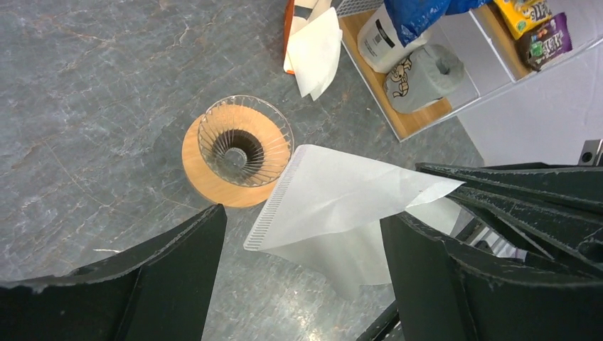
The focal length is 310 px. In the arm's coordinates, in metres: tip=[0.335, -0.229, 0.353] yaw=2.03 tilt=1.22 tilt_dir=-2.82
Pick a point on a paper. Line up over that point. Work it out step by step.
Paper: at (340, 190)
Where the gripper would land: (302, 209)
Offset right in the image ≈ 0.017 m
Offset up in the image ≈ 0.009 m
Image right, in the arm's axes = (cos(yaw), sin(yaw)) = (cos(2.03), sin(2.03)) = (-0.443, 0.896)
Image up, in the arm's axes = (-sin(yaw), cos(yaw)) = (-0.896, -0.443)
Move = offset right × image right + offset up × image up = 0.017 × (-0.443, 0.896) + 0.009 × (-0.896, -0.443) = (-0.016, 0.011) m
Target = tip + move = (0.335, -0.229) + (-0.016, 0.011) = (0.319, -0.218) m
Distance to move = √((-0.016)² + 0.011²) = 0.019 m
Lined up before the move (within 0.02 m)? 0.019 < 0.02, so yes
